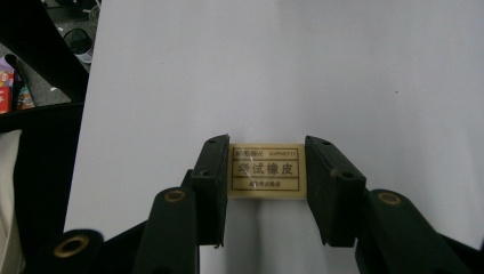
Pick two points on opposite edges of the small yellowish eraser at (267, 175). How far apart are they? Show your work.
Real span ~ 1.8 cm
Edge pixels: (267, 144), (267, 198)
Apparent span = 198 - 144 = 54 px
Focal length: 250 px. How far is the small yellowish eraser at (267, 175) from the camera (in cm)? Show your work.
Distance from the camera = focal length * real span / apparent span = 250 * 1.8 / 54 = 8.3 cm
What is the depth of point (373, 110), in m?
0.120
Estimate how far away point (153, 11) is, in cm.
14.8
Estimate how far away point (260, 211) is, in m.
0.111
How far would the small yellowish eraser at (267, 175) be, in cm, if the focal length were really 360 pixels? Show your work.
Distance from the camera = focal length * real span / apparent span = 360 * 1.8 / 54 = 12.0 cm
